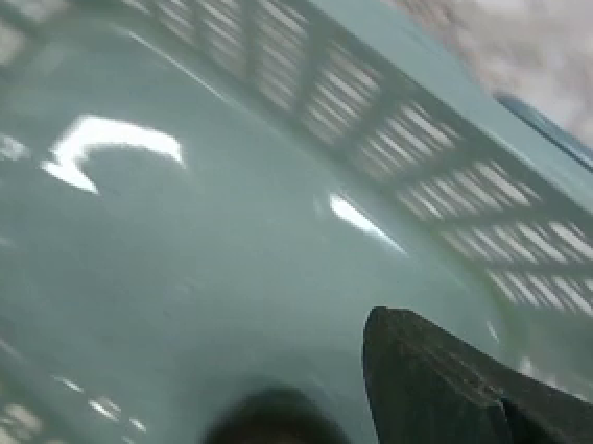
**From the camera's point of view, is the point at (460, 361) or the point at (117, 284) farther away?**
the point at (117, 284)

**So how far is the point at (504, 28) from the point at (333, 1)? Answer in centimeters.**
18.3 centimetres

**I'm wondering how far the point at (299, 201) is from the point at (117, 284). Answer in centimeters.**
8.2 centimetres

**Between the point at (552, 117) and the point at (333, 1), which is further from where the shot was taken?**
the point at (552, 117)

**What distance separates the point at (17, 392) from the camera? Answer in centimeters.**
33.5 centimetres

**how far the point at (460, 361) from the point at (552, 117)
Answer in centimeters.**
24.3 centimetres

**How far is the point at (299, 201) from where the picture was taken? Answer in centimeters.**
33.5 centimetres

